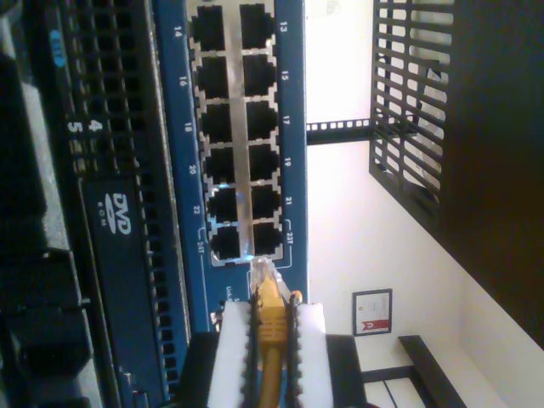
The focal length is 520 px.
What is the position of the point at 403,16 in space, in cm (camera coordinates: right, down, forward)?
(11.7, -17.5, 49.0)

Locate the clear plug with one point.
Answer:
[262,273]

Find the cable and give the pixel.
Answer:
(270, 318)

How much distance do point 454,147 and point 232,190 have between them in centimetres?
27.3

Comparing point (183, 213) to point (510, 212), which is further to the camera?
point (510, 212)

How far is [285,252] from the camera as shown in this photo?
184 mm

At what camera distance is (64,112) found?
0.14 meters

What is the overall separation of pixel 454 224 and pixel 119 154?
0.32 m

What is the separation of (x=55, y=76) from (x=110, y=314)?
0.08 meters

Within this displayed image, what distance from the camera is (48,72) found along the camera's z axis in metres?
0.14

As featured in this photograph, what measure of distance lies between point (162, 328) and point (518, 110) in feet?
0.81

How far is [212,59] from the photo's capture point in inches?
6.14

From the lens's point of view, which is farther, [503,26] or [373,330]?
[373,330]

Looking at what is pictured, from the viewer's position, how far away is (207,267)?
18.0 cm

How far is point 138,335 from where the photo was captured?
174 millimetres

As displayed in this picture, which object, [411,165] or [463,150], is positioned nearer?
[463,150]

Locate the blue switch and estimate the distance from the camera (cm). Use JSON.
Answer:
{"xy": [297, 171], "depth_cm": 17.3}

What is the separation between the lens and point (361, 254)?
11.087 feet

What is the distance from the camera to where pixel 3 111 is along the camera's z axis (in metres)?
0.14

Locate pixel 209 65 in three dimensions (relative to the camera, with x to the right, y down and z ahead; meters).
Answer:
(-0.021, -0.041, 0.157)
